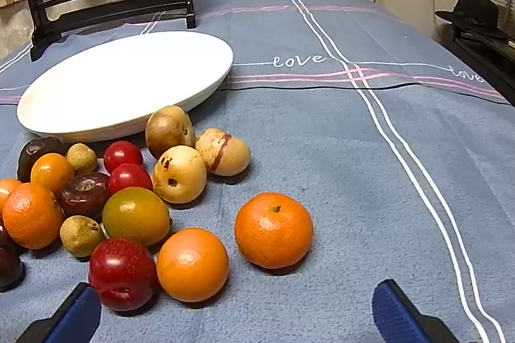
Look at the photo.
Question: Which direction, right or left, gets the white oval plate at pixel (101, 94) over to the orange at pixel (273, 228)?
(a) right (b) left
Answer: (a) right

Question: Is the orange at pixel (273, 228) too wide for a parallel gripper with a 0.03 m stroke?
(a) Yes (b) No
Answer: (a) Yes

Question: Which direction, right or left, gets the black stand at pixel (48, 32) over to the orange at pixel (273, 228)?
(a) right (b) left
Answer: (a) right

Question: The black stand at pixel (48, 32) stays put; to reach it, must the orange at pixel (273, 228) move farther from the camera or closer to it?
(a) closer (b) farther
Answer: (b) farther

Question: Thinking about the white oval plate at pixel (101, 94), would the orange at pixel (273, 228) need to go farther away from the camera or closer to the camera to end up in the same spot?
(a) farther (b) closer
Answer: (a) farther

